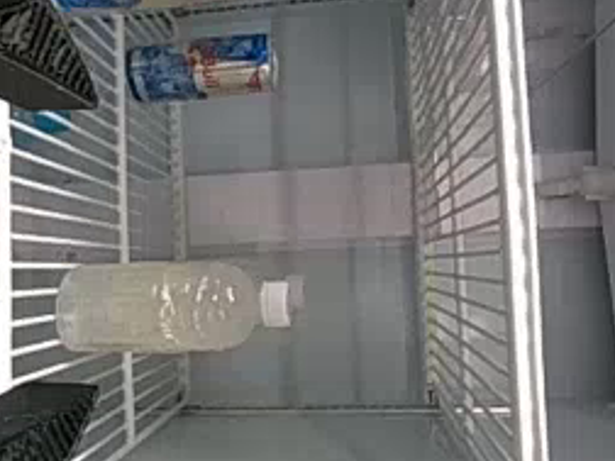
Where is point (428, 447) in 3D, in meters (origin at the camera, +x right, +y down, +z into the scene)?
(0.104, 0.189, 0.459)

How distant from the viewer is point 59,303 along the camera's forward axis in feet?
1.087

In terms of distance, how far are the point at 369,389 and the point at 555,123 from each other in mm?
363

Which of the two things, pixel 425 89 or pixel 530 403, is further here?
pixel 425 89

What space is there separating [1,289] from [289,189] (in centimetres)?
37.0

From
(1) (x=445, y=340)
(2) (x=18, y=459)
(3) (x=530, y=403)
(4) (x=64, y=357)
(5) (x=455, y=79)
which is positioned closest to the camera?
(2) (x=18, y=459)

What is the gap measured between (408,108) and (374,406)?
339 millimetres

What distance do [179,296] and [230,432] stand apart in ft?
0.787

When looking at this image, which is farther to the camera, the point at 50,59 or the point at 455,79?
the point at 455,79

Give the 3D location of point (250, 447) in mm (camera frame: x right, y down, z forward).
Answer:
(-52, 195, 466)

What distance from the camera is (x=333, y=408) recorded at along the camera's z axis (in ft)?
1.885

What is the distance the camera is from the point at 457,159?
0.417 meters

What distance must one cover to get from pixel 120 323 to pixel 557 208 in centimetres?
47.1

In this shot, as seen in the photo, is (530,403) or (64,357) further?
(64,357)

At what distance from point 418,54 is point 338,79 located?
3.87 inches

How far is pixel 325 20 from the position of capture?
0.637 m

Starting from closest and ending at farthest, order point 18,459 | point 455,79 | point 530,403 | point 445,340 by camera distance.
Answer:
1. point 18,459
2. point 530,403
3. point 455,79
4. point 445,340

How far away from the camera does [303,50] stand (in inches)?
25.14

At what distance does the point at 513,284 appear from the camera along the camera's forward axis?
0.860ft

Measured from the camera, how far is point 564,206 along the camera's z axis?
1.908 ft

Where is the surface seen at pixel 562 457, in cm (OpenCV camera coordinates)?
(20.0, 17.9, 41.9)

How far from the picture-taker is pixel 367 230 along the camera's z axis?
1.977 feet

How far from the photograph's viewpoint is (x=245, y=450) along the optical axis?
46.2 cm
